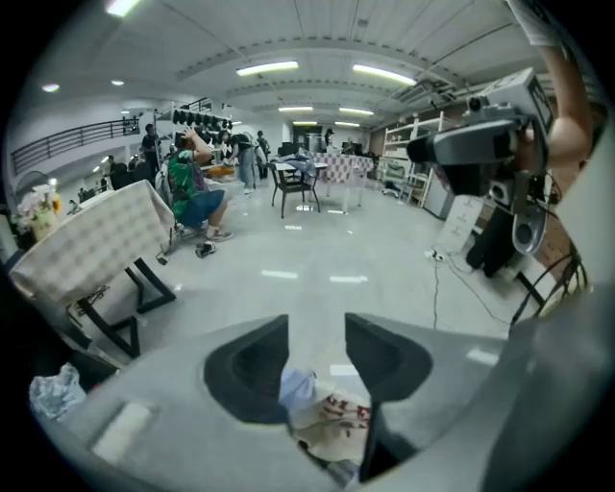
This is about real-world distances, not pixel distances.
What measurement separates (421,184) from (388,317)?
11.208ft

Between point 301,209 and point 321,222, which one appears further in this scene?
point 301,209

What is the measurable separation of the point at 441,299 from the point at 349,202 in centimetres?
213.5

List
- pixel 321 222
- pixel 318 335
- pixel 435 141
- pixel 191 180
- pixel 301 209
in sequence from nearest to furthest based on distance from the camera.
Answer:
1. pixel 435 141
2. pixel 318 335
3. pixel 191 180
4. pixel 321 222
5. pixel 301 209

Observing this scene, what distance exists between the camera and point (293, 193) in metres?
2.854

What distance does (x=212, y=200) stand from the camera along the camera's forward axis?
1.084 meters

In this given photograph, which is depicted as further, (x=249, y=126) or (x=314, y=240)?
(x=249, y=126)

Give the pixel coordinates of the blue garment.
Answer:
(296, 390)

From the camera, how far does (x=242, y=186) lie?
278.7cm

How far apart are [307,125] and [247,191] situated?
12.352 ft

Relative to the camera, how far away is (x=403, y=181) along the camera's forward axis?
3.022 m

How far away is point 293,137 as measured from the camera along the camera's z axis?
471.0 cm

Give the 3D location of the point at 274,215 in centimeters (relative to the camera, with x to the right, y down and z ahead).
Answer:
(-55.4, -36.7, 189.8)

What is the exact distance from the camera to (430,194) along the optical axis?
2.478 meters

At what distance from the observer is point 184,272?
0.920 metres

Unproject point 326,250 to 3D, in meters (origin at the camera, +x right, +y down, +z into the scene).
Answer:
(0.099, 0.069, 1.309)

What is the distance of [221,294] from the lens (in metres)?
0.825

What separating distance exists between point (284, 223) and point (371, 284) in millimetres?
1195
